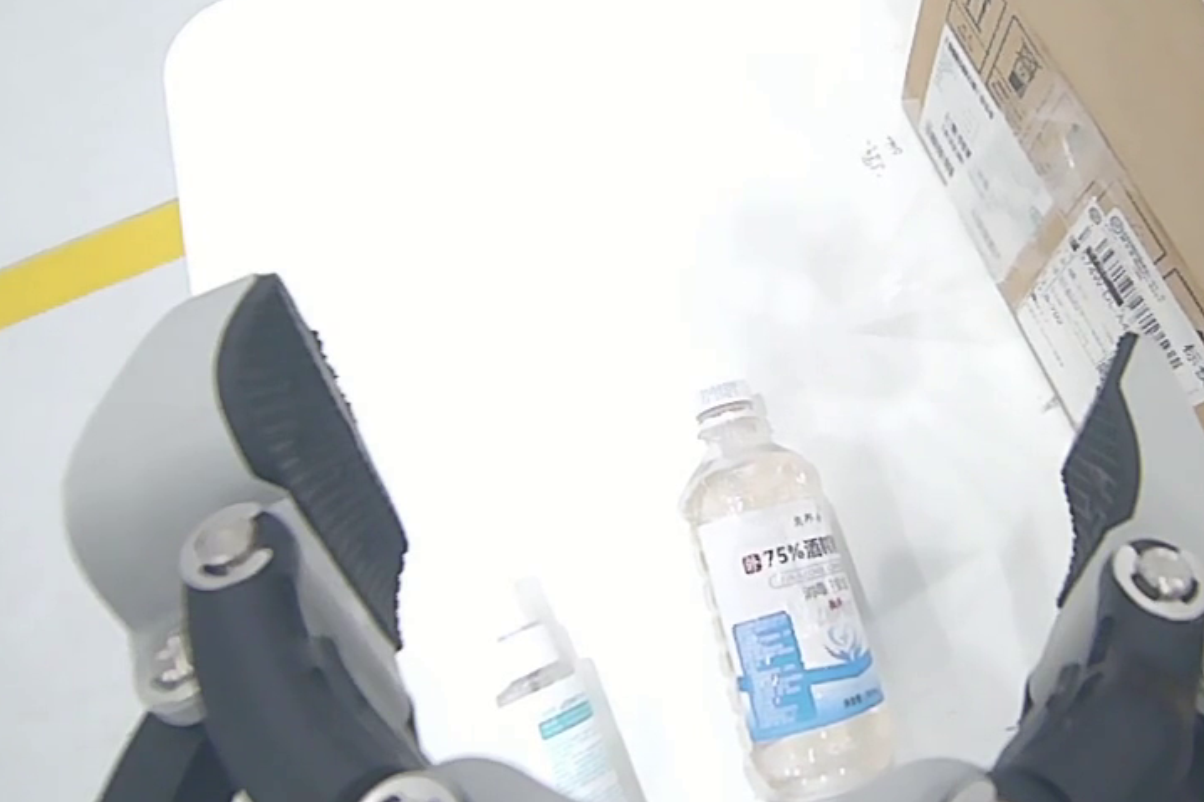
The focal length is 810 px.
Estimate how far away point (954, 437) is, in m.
0.412
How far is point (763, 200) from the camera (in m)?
0.462
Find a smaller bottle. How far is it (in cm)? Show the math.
Location: (560, 729)
Endpoints: (505, 727), (600, 691)
Size in pixels = √((600 − 505)² + (727 − 691)²) = 102 px
True size ≈ 4.5 cm
Depth = focal length × true size ÷ size in pixels = 810 × 4.5 ÷ 102 = 35.7 cm
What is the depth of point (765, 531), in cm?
34.6
